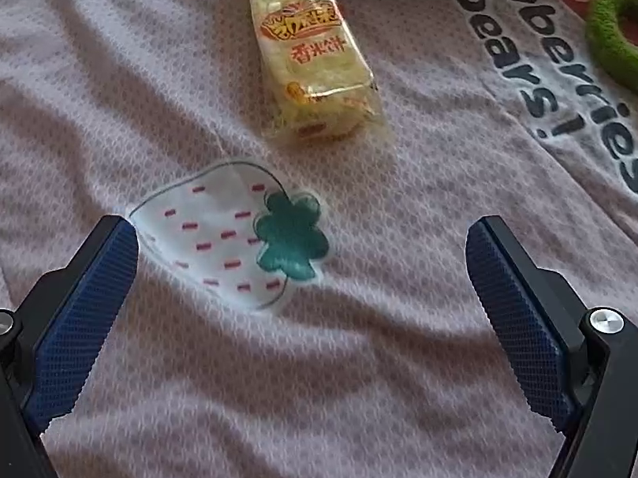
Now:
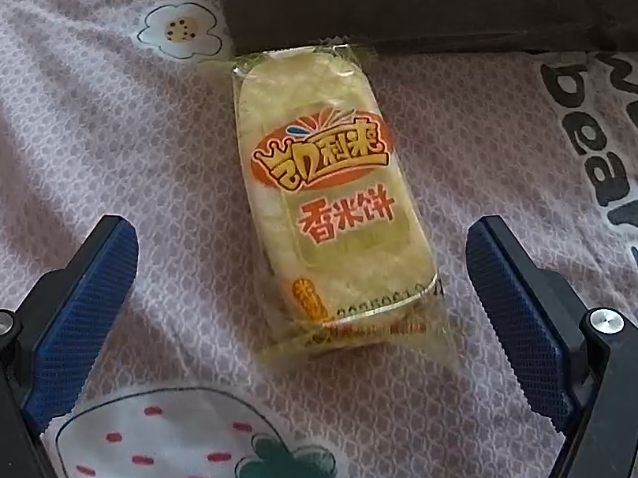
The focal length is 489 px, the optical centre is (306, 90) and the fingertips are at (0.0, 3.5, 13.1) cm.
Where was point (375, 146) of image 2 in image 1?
[333, 16]
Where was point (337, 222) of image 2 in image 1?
[312, 54]
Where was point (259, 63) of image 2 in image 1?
out of view
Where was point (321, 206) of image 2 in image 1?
[302, 46]
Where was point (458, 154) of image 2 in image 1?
[393, 37]
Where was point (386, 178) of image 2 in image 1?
[340, 31]
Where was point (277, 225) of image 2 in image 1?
[277, 57]
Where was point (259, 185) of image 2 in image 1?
[266, 38]
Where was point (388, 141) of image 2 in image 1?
[341, 15]
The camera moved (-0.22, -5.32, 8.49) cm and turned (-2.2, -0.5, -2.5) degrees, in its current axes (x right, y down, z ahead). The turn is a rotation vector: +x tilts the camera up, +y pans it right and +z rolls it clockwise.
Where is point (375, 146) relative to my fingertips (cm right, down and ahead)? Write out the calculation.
In image 1: (333, 16)
Lens distortion: small
Corrected for the turn = (333, 16) rotated by (2.2, 0.5, 2.5) degrees = (341, -2)
Parallax in y = -2 − 146 = -148 px
Pixels from centre = -2 − 90 = -92 px
Depth = (focal length × move down − pixels from centre × move ahead) / parallax = (489 × (-5.32) − (-92) × 8.49) / (-148) = (-2601.48 − (-781.08)) / (-148) = -1820.4 / (-148) = 12.3 cm
Right of the camera = (x − centre x) × depth / focal length = (375 − 306) × 12.3 / 489 = 1.7 cm
Down from the camera = (y − centre y) × depth / focal length = (146 − 90) × 12.3 / 489 = 1.4 cm
Offset = (right, down, depth) − fingertips = (1.7, 1.4, 12.3) − (0.0, 3.5, 13.1) = (1.7, -2.1, -0.8) cm
Would the fingertips close on that exact spot? no
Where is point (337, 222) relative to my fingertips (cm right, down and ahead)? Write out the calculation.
In image 1: (312, 54)
Lens distortion: small
Corrected for the turn = (312, 54) rotated by (2.2, 0.5, 2.5) degrees = (318, 35)
Parallax in y = 35 − 222 = -187 px
Pixels from centre = 35 − 90 = -55 px
Depth = (focal length × move down − pixels from centre × move ahead) / parallax = (489 × (-5.32) − (-55) × 8.49) / (-187) = (-2601.48 − (-466.95)) / (-187) = -2134.53 / (-187) = 11.4 cm
Right of the camera = (x − centre x) × depth / focal length = (337 − 306) × 11.4 / 489 = 0.7 cm
Down from the camera = (y − centre y) × depth / focal length = (222 − 90) × 11.4 / 489 = 3.1 cm
Offset = (right, down, depth) − fingertips = (0.7, 3.1, 11.4) − (0.0, 3.5, 13.1) = (0.7, -0.4, -1.7) cm
Would the fingertips close on that exact spot? yes
